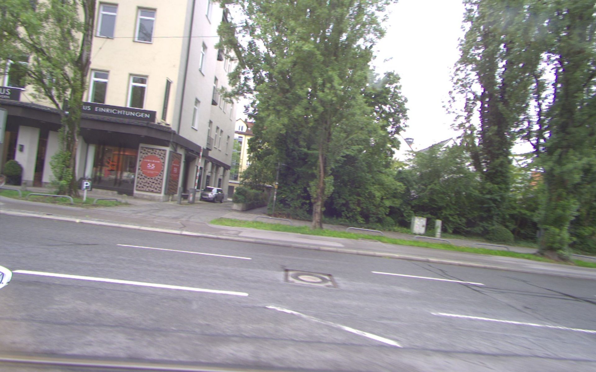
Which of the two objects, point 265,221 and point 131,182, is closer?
point 265,221

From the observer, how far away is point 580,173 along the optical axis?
12.4 metres

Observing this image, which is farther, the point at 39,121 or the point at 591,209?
the point at 591,209

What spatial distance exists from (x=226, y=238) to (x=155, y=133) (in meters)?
12.3

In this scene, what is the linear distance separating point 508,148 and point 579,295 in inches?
592

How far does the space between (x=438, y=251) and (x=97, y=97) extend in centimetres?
2401

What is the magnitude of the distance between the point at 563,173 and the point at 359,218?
10.5 meters

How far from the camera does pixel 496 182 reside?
20434mm

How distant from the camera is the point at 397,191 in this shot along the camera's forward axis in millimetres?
21310

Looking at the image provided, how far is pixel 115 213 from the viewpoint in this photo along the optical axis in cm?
1234

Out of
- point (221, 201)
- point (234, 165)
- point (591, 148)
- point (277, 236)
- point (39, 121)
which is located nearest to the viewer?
point (277, 236)

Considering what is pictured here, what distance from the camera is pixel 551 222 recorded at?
1426 centimetres

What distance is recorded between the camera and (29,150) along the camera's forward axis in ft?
61.8

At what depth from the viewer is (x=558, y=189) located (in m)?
14.2

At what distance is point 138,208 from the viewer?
15174mm

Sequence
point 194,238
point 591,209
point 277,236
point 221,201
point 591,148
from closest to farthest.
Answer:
point 194,238 → point 277,236 → point 591,148 → point 591,209 → point 221,201

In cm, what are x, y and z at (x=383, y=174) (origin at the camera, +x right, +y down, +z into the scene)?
(637, -145, 2317)

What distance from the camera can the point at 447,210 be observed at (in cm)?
2064

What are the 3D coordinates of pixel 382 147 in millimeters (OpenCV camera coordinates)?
(5633, -3054, 20760)

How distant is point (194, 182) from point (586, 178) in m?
24.7

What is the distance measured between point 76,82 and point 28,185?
33.1 feet

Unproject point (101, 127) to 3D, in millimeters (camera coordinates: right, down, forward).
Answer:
(-12208, -3964, 18854)
